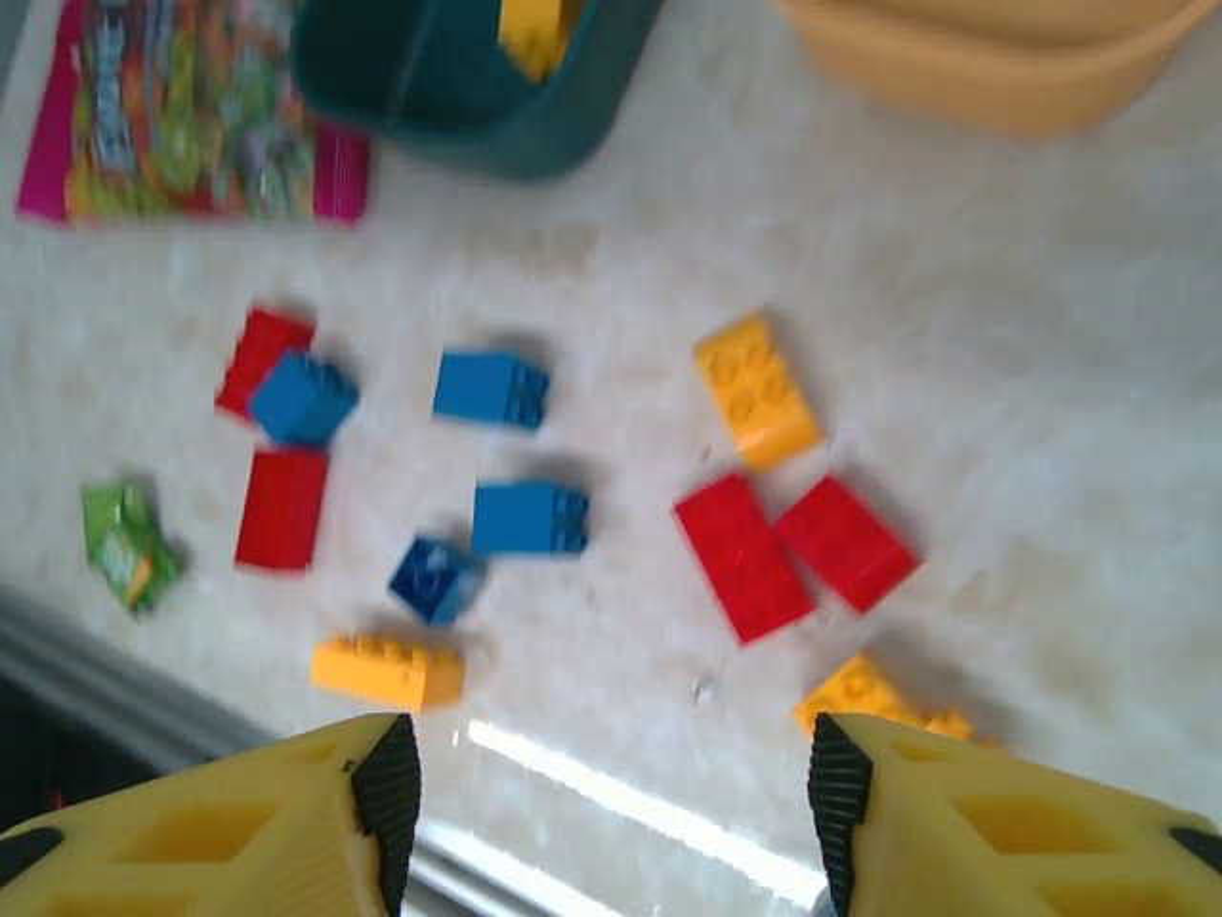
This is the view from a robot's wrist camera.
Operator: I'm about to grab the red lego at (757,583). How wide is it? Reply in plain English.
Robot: That'd be about 3 cm.
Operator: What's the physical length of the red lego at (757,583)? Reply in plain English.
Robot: I make the red lego at (757,583) about 6 cm.
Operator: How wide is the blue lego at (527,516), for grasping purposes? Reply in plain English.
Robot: About 3 cm, judging by the image.
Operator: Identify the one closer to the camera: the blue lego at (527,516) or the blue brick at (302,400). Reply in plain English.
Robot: The blue lego is nearer.
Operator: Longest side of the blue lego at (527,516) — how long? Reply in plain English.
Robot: I'd put the blue lego at (527,516) at 5 cm.
